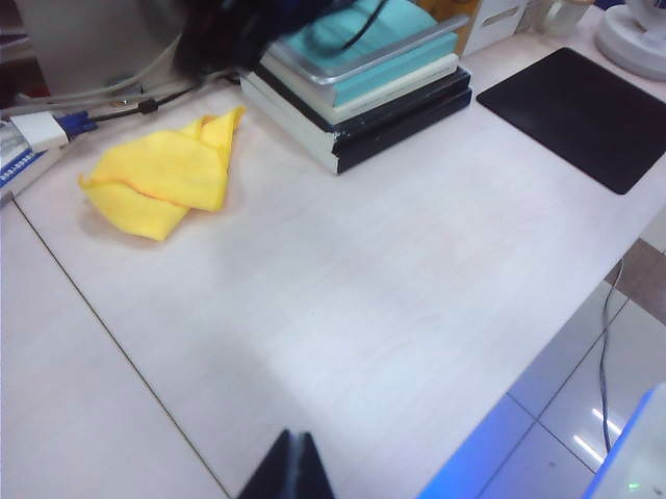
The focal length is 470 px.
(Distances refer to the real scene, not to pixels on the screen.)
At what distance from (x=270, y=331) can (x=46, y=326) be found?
0.20 metres

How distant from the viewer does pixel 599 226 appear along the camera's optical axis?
0.64 metres

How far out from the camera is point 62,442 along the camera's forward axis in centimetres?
38.2

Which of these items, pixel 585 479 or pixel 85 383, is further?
pixel 585 479

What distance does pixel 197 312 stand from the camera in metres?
0.47

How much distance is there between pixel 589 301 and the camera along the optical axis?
5.061 feet

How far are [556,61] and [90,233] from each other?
843mm

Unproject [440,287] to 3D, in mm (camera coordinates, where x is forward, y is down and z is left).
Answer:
(532, 41, -111)

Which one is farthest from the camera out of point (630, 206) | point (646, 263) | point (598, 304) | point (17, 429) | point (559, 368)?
point (646, 263)

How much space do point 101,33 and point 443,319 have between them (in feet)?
1.71

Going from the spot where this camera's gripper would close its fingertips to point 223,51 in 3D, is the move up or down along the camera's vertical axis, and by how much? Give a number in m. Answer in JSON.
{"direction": "up", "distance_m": 0.154}

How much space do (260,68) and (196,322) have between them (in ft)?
1.21

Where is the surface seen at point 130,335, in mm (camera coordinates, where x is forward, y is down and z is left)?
(444, 79, 198)

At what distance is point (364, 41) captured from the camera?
63.7cm

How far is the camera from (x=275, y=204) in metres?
0.57

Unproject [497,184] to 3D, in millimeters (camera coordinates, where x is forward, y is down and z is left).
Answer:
(656, -92, -216)

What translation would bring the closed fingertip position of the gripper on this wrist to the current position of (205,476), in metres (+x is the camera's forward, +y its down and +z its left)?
(0.287, 0.144, 0.100)

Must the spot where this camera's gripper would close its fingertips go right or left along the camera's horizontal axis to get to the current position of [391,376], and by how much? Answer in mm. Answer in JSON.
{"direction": "right", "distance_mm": 58}

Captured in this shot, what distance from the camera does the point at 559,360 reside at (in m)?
1.39

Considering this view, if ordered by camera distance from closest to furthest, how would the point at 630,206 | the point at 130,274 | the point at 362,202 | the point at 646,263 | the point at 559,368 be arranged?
the point at 130,274 → the point at 362,202 → the point at 630,206 → the point at 559,368 → the point at 646,263

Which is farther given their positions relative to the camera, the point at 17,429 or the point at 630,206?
the point at 630,206

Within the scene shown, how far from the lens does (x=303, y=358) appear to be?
456 millimetres

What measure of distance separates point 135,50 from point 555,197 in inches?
23.30

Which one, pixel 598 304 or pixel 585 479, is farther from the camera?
pixel 598 304

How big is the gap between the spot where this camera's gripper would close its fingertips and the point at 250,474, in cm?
33.3

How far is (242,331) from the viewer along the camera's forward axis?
1.520 ft

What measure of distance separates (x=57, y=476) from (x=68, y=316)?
0.14 m
